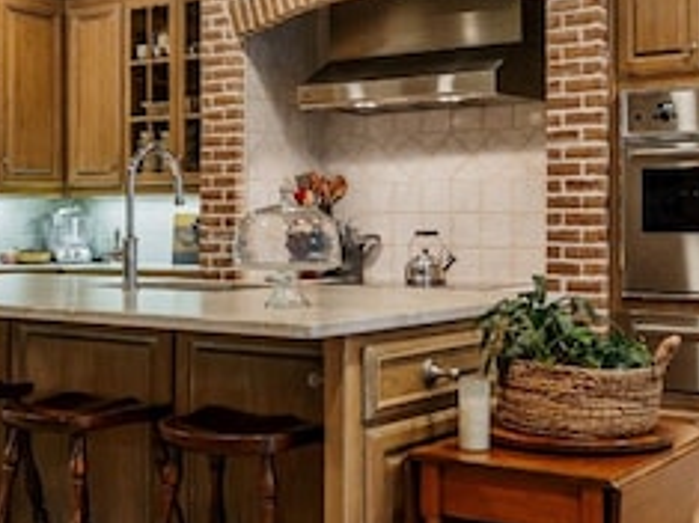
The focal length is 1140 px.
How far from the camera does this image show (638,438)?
97.7 inches

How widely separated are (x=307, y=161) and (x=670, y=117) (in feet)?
6.55

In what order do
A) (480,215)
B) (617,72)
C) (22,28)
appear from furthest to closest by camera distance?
(22,28)
(480,215)
(617,72)

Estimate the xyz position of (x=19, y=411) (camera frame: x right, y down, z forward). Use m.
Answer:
(-0.85, 0.39, 2.93)

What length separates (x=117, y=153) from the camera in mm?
6362

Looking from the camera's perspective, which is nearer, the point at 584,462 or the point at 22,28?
the point at 584,462

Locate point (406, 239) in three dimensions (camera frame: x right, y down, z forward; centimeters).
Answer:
(26, -11, 535)

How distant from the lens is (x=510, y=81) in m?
4.77

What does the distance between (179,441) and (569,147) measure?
2327 mm

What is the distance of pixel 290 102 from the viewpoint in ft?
18.4

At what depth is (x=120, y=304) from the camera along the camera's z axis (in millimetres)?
2938

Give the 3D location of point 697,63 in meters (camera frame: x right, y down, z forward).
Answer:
(1.26, -0.72, 4.14)

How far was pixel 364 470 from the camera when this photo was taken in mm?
2527

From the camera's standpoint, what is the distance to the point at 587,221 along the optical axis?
4.37 m

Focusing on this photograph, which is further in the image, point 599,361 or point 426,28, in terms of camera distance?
point 426,28

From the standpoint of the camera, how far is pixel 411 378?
2.67 m

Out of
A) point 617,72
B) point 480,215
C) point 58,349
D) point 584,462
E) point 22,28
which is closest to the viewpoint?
point 584,462

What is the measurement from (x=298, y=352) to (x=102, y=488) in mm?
884

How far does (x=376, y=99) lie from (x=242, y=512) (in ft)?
8.06

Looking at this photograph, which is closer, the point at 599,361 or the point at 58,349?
the point at 599,361

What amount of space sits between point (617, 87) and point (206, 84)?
204cm

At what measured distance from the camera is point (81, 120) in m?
6.54
